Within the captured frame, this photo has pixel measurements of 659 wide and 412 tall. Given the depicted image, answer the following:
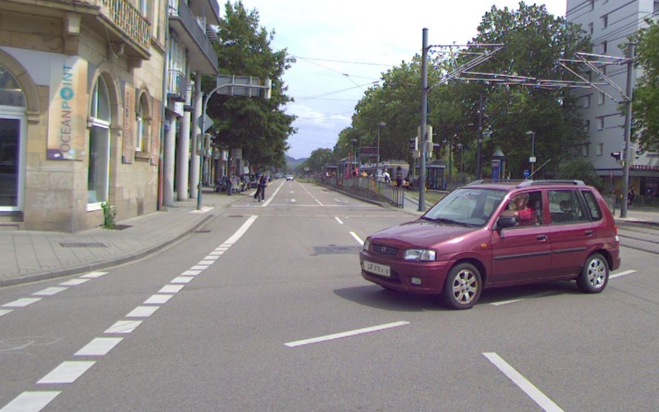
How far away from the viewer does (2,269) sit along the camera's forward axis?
8.78 meters

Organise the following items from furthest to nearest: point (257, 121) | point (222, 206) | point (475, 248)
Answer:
point (257, 121) > point (222, 206) > point (475, 248)

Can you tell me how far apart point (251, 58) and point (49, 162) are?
2959 centimetres

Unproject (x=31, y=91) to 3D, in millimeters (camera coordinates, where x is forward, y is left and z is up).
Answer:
(13107, 6337, 2368)

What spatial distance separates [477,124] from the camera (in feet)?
226

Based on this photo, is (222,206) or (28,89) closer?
(28,89)

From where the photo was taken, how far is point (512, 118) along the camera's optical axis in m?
65.2

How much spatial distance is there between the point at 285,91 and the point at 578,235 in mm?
38449

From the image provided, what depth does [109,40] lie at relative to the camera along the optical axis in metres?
15.3

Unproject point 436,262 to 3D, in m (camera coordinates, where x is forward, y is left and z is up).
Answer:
(7.21, -1.30, -0.65)

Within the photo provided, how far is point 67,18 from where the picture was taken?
1258cm

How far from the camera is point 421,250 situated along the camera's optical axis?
7481 mm

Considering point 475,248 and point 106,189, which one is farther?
point 106,189

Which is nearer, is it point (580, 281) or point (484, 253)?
point (484, 253)

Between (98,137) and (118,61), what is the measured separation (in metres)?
2.11

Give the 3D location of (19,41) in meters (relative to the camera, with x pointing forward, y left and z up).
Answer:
(12.91, 6.53, 3.35)

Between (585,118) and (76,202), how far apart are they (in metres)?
66.8

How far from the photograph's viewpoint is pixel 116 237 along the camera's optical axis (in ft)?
43.6

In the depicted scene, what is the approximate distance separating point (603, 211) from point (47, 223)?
11261 mm

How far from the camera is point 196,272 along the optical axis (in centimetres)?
927

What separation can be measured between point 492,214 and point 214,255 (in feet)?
17.3

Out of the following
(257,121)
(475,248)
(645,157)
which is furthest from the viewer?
(645,157)

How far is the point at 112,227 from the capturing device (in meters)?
14.8
